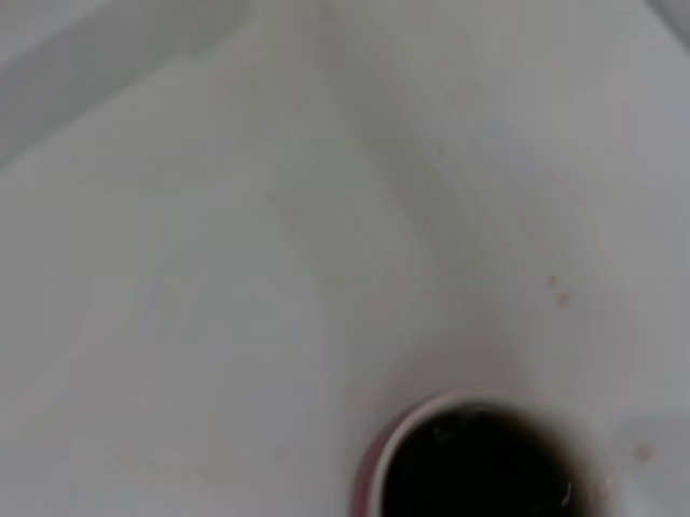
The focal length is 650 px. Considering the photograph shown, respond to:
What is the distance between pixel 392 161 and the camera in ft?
1.172

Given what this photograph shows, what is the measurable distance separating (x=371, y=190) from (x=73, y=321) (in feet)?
0.536

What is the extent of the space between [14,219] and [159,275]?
0.272 ft

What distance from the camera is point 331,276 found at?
33.2 centimetres

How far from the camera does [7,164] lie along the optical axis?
353mm

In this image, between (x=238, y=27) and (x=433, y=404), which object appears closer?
(x=433, y=404)

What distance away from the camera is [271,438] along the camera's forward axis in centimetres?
30.0

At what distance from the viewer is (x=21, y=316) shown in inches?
12.64

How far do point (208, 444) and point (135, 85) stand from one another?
20.6 cm

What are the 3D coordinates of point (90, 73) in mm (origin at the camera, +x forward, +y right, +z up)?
(376, -150, 106)

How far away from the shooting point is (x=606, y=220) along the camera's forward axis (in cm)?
34.6

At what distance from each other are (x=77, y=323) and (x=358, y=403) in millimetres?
142

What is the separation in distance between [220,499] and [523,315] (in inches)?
6.58

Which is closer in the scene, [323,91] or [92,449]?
[92,449]

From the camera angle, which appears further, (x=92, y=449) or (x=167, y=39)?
(x=167, y=39)

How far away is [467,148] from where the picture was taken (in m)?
0.361

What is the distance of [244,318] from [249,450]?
63 millimetres

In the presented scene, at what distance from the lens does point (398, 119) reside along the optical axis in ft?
1.205

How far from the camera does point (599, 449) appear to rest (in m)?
0.302

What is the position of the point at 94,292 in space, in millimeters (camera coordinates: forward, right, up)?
(326, -128, -16)

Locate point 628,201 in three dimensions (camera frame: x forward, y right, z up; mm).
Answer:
(350, 146, 31)
